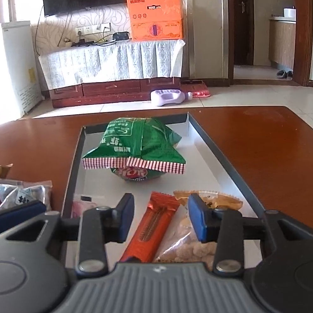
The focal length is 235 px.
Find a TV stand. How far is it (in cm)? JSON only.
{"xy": [113, 71], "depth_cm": 194.8}
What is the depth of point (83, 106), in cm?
209.7
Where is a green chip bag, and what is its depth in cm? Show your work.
Location: (138, 150)
Edges: (93, 148), (176, 150)
Size in pixels = √((176 − 93)² + (150 − 148)²) = 83 px
Real size ≈ 9.2 cm
Distance = focal length × real size / size in pixels = 235 × 9.2 / 83 = 26.0 cm
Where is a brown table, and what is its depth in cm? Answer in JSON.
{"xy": [299, 165], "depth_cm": 29.4}
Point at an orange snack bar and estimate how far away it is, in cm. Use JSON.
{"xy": [154, 229], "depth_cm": 20.9}
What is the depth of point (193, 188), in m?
0.269
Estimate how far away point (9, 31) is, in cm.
163.8
